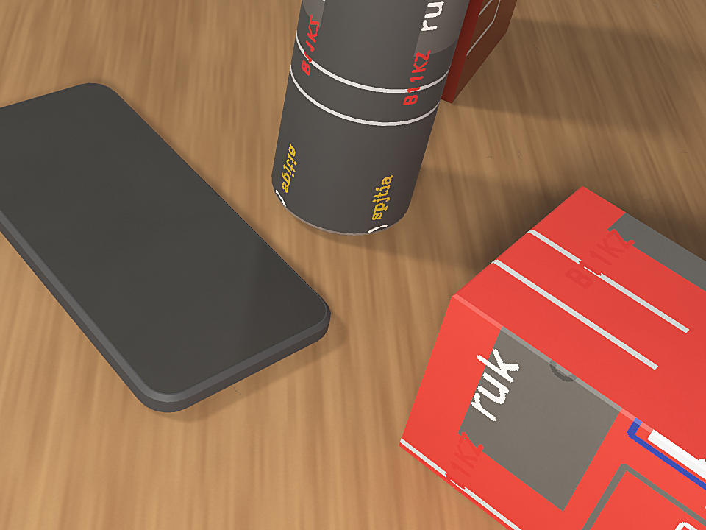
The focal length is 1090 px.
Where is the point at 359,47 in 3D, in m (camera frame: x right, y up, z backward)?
(0.002, 0.067, -0.338)

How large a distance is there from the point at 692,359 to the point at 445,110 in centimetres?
20.8

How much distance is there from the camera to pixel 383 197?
0.383 meters

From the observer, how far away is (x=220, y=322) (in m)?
0.344

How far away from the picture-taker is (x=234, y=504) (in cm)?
30.7

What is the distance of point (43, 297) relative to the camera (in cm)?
34.9

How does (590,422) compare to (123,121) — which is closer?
(590,422)

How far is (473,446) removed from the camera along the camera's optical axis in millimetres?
310

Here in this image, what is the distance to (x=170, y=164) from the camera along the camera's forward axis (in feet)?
1.294

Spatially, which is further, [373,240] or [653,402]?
[373,240]

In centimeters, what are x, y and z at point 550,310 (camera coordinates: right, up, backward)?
(5.2, -1.2, -28.9)

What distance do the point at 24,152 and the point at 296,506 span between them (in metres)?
0.165

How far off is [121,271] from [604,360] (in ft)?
0.521

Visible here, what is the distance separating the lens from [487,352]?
0.288 m

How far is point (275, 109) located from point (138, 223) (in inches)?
3.87

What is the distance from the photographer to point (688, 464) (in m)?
0.262

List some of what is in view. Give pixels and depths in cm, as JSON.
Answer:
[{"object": "phone", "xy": [145, 250], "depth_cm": 36.1}]
